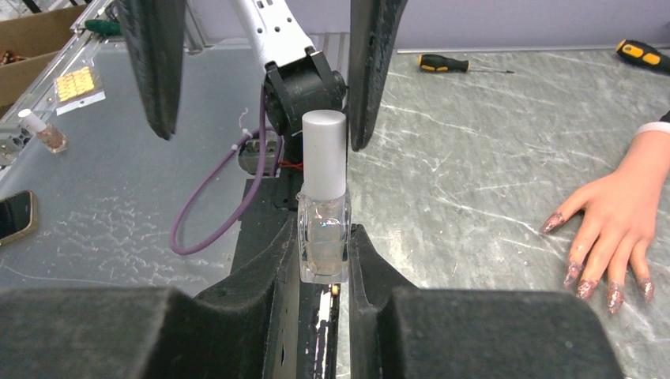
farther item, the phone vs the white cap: the phone
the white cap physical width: 14 millimetres
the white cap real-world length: 31 millimetres
